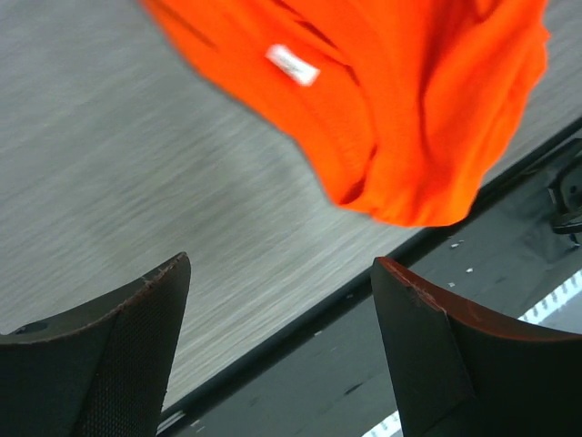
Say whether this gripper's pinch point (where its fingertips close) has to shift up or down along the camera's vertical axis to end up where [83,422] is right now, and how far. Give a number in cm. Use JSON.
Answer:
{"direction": "down", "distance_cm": 2.3}

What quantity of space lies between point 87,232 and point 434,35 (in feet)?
0.80

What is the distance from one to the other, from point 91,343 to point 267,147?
0.17 m

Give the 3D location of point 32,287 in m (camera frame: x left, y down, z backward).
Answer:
(0.150, 0.038, -0.204)

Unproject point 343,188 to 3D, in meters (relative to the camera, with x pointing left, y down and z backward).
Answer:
(-0.034, -0.021, -0.234)

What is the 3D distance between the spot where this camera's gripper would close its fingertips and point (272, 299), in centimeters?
10.2

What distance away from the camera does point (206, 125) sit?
0.21 m

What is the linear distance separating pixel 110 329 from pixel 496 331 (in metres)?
0.08

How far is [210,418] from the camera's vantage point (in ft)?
0.83

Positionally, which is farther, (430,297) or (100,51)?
(100,51)

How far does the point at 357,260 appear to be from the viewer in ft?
0.83

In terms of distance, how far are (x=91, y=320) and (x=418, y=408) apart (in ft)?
0.29

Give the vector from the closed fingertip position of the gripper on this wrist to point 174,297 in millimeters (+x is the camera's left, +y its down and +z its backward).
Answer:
(38, 9, 23)

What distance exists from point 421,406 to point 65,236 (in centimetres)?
20.0

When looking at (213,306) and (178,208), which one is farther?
(213,306)

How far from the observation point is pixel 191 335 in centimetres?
23.6

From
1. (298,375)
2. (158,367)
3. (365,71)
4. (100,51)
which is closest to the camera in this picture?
(158,367)

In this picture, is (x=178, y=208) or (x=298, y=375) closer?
(x=178, y=208)

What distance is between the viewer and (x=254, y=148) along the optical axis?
21.7cm

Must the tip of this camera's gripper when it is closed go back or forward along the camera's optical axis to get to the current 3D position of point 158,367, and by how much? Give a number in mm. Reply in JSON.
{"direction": "back", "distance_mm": 39}

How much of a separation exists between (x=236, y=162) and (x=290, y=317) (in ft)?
0.37

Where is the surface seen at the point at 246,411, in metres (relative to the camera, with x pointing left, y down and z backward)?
(0.033, 0.138, -0.258)

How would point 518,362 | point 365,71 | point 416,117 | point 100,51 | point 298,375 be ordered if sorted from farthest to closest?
point 298,375
point 416,117
point 365,71
point 100,51
point 518,362

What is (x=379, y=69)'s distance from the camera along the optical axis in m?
0.21

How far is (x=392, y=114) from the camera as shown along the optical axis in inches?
8.88

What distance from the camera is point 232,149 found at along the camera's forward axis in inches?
8.41

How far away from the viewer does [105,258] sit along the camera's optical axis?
21.0 centimetres
